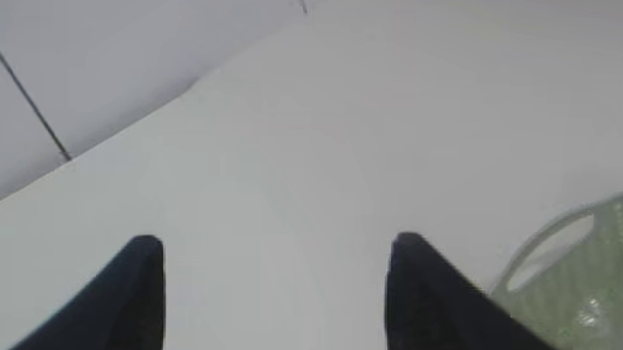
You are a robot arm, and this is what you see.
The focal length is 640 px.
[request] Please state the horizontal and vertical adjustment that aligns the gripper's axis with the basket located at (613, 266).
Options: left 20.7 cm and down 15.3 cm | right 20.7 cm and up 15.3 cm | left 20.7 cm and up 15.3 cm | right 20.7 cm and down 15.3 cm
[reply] right 20.7 cm and down 15.3 cm
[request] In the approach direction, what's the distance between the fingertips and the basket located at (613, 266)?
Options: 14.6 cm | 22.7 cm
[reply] 22.7 cm
